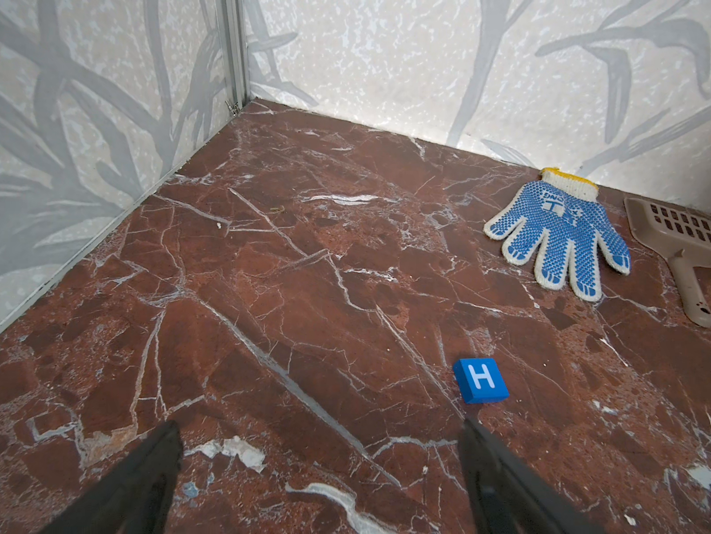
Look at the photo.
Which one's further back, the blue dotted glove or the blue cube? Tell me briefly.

The blue dotted glove is farther.

